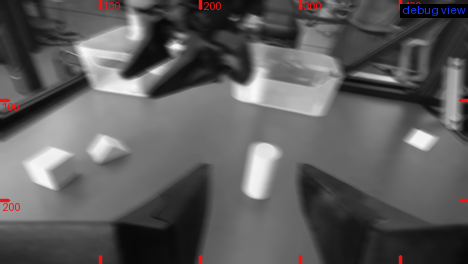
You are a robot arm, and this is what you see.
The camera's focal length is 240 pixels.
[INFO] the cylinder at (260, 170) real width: 0.03 metres.
